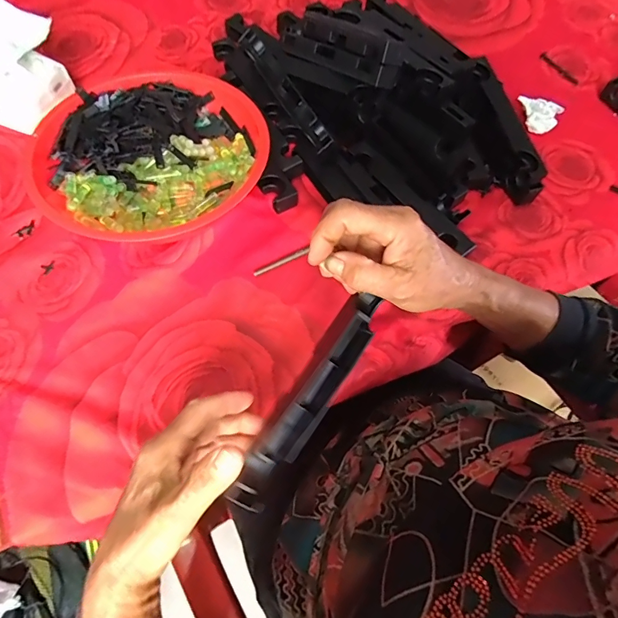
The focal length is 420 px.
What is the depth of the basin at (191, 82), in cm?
49.0
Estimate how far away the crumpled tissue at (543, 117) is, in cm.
59.8
